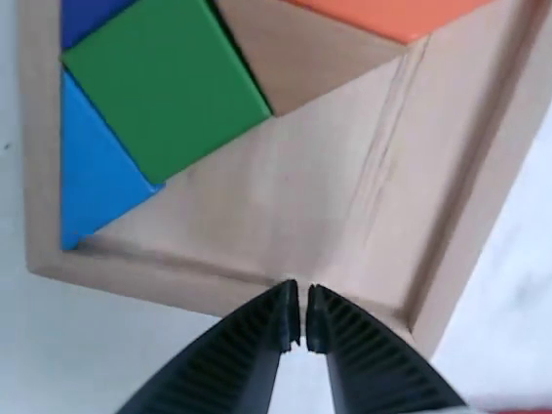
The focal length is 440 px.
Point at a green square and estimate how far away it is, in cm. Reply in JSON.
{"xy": [161, 72], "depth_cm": 11.1}
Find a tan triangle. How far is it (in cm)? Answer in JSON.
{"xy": [302, 54], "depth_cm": 10.7}
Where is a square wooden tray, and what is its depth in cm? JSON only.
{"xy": [367, 194], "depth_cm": 12.7}
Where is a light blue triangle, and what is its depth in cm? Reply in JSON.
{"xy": [104, 185], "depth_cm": 12.5}
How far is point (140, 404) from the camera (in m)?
0.08
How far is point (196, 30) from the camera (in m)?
0.11
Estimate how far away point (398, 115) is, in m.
0.12
